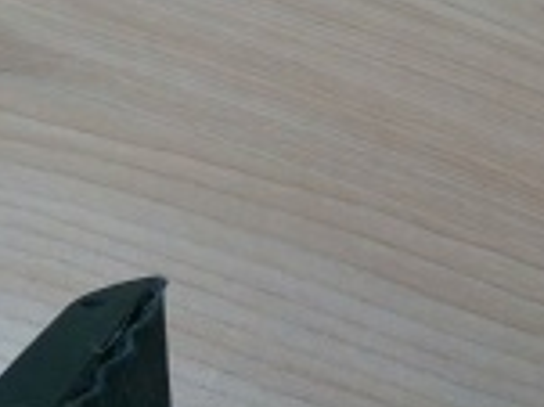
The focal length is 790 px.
Query: Which is nearer to the camera, would you say: pixel (199, 390) or pixel (448, 174)?
(A) pixel (448, 174) (B) pixel (199, 390)
Result: B
Query: Which is nearer to the camera, would you say: pixel (531, 34) or pixel (527, 239)?
(A) pixel (527, 239) (B) pixel (531, 34)
Result: A
Query: Which is nearer to the camera, would you say: pixel (376, 264) or pixel (99, 394)?
(A) pixel (99, 394) (B) pixel (376, 264)
Result: A
Query: In this picture, how far from the camera is pixel (315, 95)?
(A) 133mm (B) 220mm
Result: B
